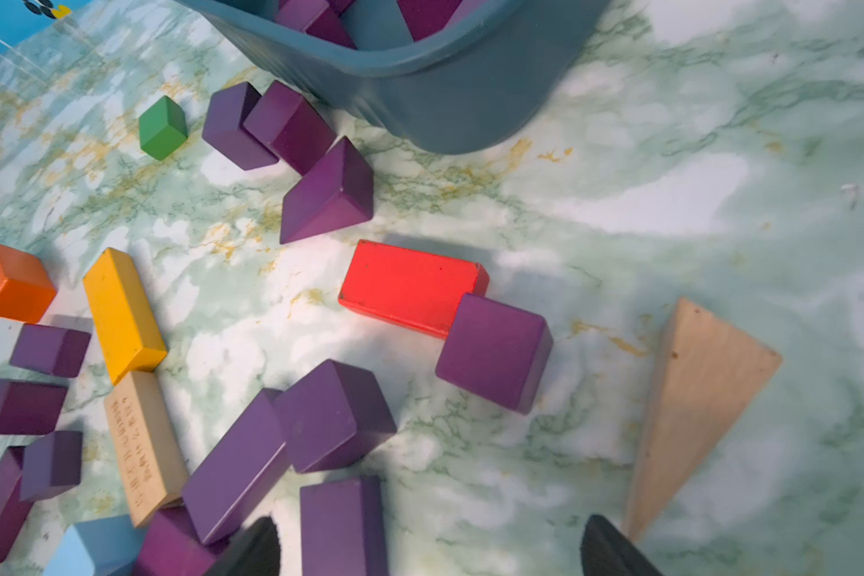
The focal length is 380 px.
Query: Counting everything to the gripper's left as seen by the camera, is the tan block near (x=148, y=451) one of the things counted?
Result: Yes.
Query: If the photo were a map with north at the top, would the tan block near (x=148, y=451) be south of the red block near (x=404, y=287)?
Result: Yes.
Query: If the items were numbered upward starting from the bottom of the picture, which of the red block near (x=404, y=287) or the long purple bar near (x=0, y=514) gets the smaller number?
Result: The long purple bar.
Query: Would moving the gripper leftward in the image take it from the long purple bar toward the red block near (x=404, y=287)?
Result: No.
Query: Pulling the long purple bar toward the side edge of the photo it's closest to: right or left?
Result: Left.
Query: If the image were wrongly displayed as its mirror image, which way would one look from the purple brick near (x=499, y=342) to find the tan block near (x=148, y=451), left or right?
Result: Right.
